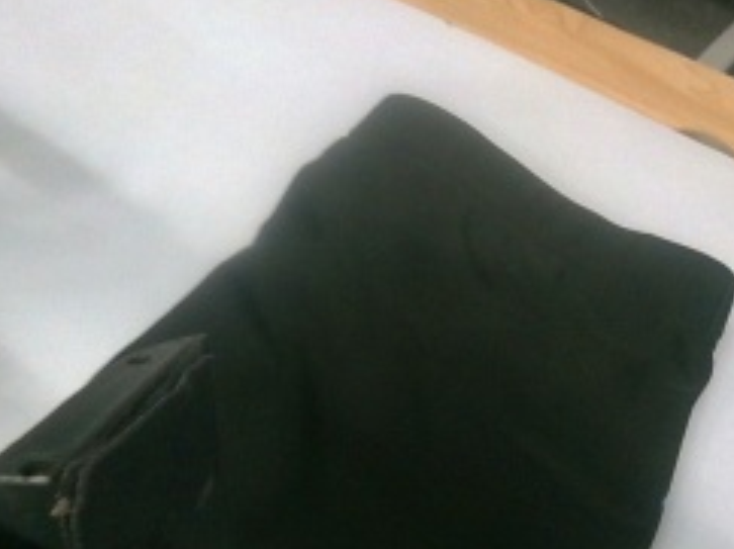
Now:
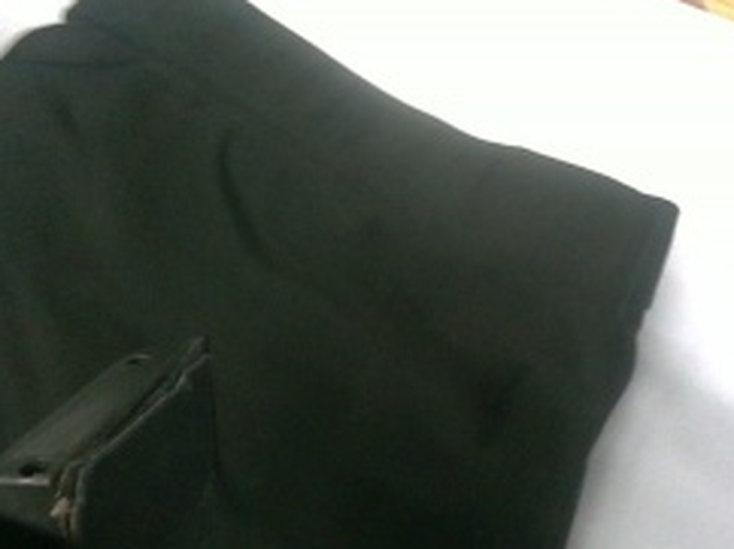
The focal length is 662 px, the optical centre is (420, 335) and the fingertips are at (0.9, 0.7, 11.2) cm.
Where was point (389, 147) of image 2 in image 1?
[570, 227]
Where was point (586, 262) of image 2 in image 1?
[691, 307]
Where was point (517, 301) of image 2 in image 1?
[651, 327]
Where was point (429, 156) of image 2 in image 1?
[595, 234]
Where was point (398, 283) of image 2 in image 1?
[580, 312]
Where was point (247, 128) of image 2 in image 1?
[482, 208]
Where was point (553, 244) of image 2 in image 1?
[672, 295]
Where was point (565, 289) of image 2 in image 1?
[679, 322]
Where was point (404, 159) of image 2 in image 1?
[587, 238]
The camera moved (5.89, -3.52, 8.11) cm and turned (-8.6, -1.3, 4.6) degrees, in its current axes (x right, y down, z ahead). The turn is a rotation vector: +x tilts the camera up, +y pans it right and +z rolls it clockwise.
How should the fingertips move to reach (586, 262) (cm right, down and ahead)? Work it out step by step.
Match in image 1: (691, 307)
Lens distortion: small
With the camera's turn undone = (691, 307) rotated by (8.6, 1.3, -4.6) degrees = (707, 182)
Parallax in x = 707 - 586 = 121 px
Pixels from centre = 707 - 420 = 287 px
Depth = (focal length * move right - pixels from centre * move ahead) / parallax = (662 * 5.89 - 287 * 8.11) / 121 = (3899.18 - 2327.57) / 121 = 1571.61 / 121 = 13.0 cm
Right of the camera = (x - centre x) * depth / focal length = (586 - 420) * 13.0 / 662 = 3.3 cm
Down from the camera = (y - centre y) * depth / focal length = (262 - 335) * 13.0 / 662 = -1.4 cm
Offset = (right, down, depth) - fingertips = (3.3, -1.4, 13.0) - (0.9, 0.7, 11.2) = (2.4, -2.1, 1.8) cm
Between the fingers? no
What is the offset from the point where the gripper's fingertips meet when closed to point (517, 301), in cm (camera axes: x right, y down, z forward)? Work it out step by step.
Match in image 1: (651, 327)
Lens distortion: small
With the camera's turn undone = (651, 327) rotated by (8.6, 1.3, -4.6) degrees = (666, 207)
Parallax in x = 666 - 517 = 149 px
Pixels from centre = 666 - 420 = 246 px
Depth = (focal length * move right - pixels from centre * move ahead) / parallax = (662 * 5.89 - 246 * 8.11) / 149 = (3899.18 - 1995.06) / 149 = 1904.12 / 149 = 12.8 cm
Right of the camera = (x - centre x) * depth / focal length = (517 - 420) * 12.8 / 662 = 1.9 cm
Down from the camera = (y - centre y) * depth / focal length = (301 - 335) * 12.8 / 662 = -0.7 cm
Offset = (right, down, depth) - fingertips = (1.9, -0.7, 12.8) - (0.9, 0.7, 11.2) = (1.0, -1.4, 1.6) cm
Between the fingers? no
